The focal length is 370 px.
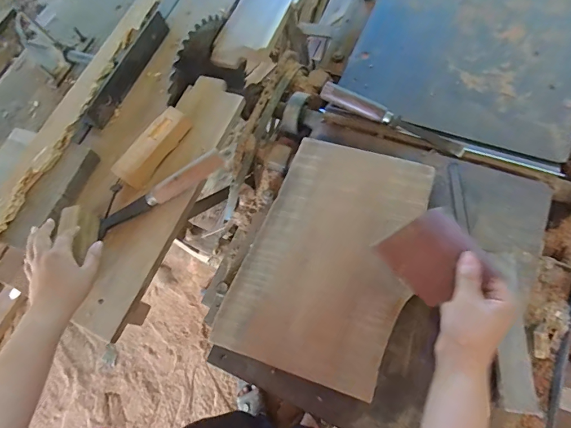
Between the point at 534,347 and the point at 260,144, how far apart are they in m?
0.547

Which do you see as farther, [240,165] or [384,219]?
[240,165]

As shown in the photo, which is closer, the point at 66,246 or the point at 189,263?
the point at 66,246

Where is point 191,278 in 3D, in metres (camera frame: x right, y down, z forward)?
(-0.331, 0.227, 1.287)

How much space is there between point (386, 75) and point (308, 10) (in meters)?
1.376

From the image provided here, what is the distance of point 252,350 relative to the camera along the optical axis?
1.687 ft

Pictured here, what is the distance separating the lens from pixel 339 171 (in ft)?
1.922

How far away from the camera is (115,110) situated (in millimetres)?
698

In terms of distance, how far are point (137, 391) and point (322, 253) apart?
109.2cm

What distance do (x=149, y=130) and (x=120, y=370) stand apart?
3.484 feet

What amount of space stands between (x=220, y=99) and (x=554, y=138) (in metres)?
0.564

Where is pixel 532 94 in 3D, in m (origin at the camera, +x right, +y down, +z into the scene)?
(0.424, -0.206, 0.627)

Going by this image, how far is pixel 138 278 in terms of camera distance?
0.559m

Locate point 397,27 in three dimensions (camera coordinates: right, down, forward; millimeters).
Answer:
(216, -361, 708)

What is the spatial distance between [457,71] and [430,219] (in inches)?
15.79

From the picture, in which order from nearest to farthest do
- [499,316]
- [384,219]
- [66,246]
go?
[499,316] → [66,246] → [384,219]

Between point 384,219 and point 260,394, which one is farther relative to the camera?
point 260,394

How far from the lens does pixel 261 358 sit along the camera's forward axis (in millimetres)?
508

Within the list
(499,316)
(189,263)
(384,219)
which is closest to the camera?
(499,316)

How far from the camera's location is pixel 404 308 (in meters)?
0.535

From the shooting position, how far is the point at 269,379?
530 millimetres

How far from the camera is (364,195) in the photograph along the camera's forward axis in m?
0.567

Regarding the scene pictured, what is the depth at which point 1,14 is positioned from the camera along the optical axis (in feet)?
6.961
